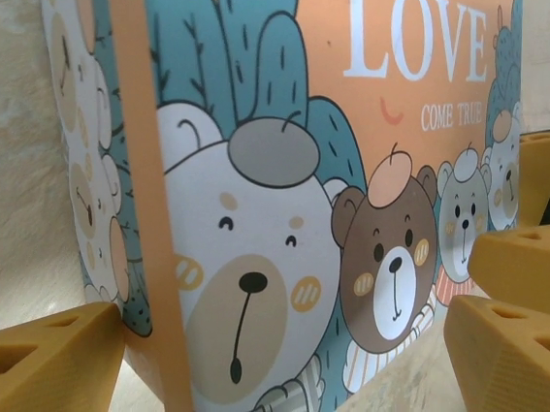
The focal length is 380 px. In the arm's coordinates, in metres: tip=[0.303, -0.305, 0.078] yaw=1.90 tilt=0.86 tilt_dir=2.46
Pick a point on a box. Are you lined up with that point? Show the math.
Box: at (292, 161)
Where the gripper would land, going straight down: (286, 320)
Error right in the picture ≈ -0.010 m
Error up in the picture ≈ 0.038 m
Picture right, in the arm's axes = (cos(yaw), sin(yaw)) = (cos(1.90), sin(1.90)) = (-0.323, 0.946)
Picture up, in the arm's axes = (-sin(yaw), cos(yaw)) = (-0.946, -0.323)
Move = error right * picture right + error up * picture up = -0.010 * (-0.323, 0.946) + 0.038 * (-0.946, -0.323) = (-0.033, -0.022) m
Goal = tip + move = (0.303, -0.305) + (-0.033, -0.022) = (0.270, -0.327) m
Length of the move = sqrt((-0.033)^2 + (-0.022)^2) = 0.040 m
Lined up (within 0.02 m)? 0.040 >= 0.02, so no
